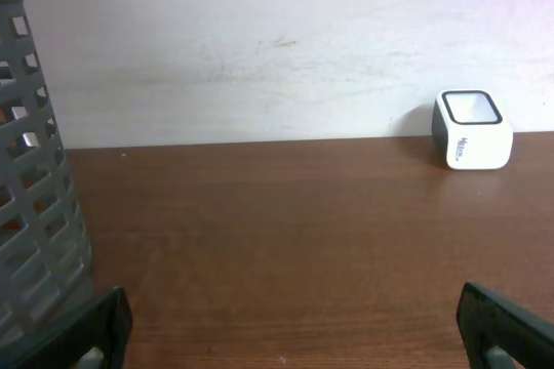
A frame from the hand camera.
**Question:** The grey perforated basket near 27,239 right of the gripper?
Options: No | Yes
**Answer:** No

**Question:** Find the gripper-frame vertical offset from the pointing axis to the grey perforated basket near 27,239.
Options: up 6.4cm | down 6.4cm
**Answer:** down 6.4cm

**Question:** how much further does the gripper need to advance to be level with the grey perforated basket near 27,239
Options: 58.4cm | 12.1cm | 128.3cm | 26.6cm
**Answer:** 12.1cm

